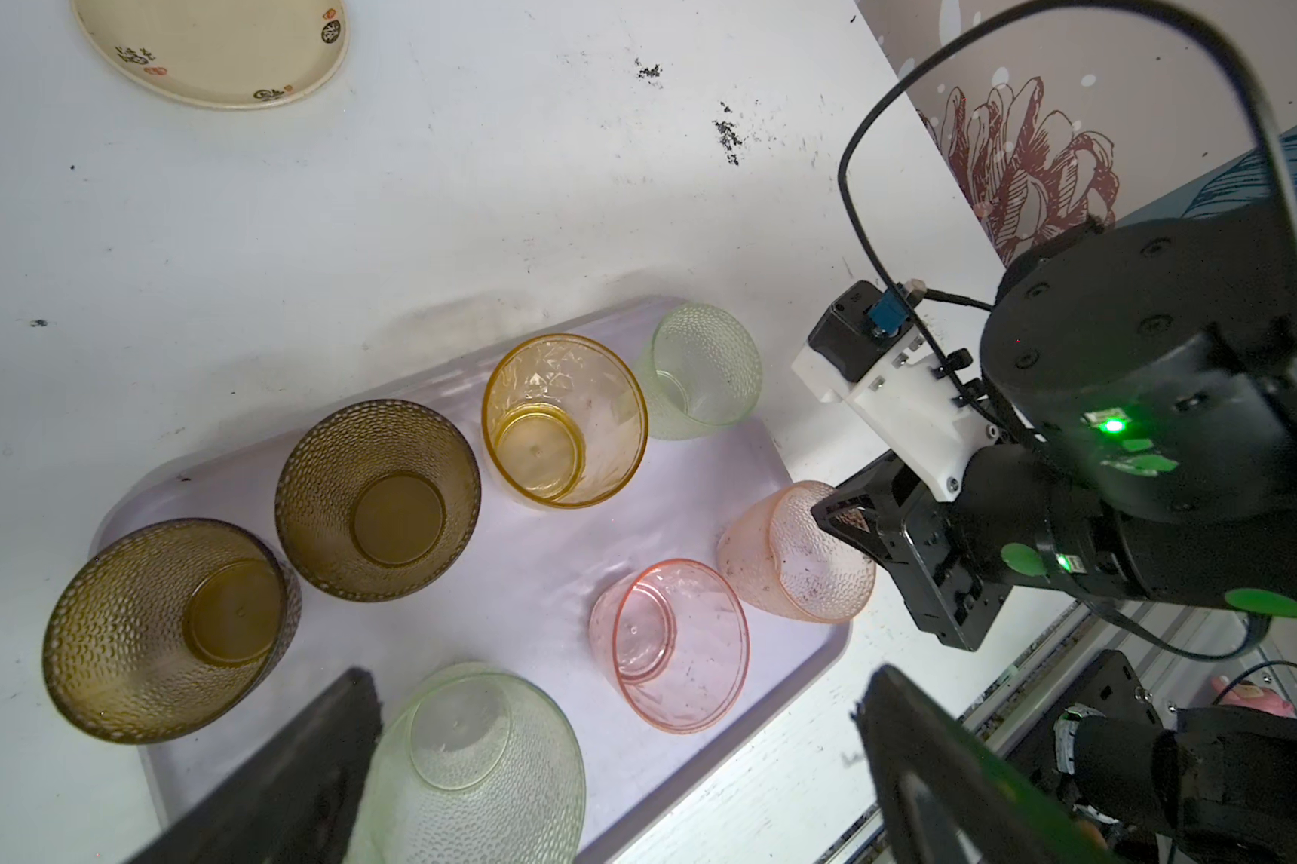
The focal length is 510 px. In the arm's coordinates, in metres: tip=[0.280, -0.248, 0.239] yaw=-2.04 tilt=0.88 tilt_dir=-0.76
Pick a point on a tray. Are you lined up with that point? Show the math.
Tray: at (503, 611)
Spot straight below the gripper: (489, 633)
Offset right in the image ≈ 0.007 m
Offset up in the image ≈ 0.010 m
Image right, in the arm's axes = (cos(yaw), sin(yaw)) = (cos(-2.04), sin(-2.04)) = (-0.452, -0.892)
Image up, in the arm's axes = (-sin(yaw), cos(yaw)) = (0.892, -0.452)
Move = offset right · image right + offset up · image up = 0.007 · (-0.452, -0.892) + 0.010 · (0.892, -0.452) = (0.006, -0.011) m
New position = tip + move = (0.280, -0.248) + (0.006, -0.011) = (0.286, -0.259) m
Distance to move = √(0.006² + (-0.011)²) = 0.013 m
Lined up (within 0.02 m)? 0.013 < 0.02, so yes
